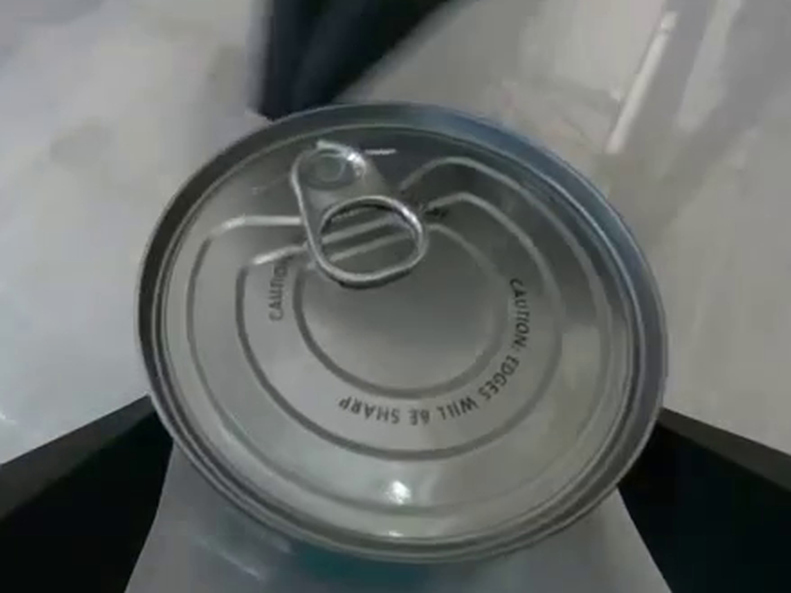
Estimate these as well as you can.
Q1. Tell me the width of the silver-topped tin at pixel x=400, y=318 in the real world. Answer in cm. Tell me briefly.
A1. Roughly 8.1 cm.

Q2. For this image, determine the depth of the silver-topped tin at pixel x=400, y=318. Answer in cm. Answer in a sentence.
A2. It's 9.6 cm away.

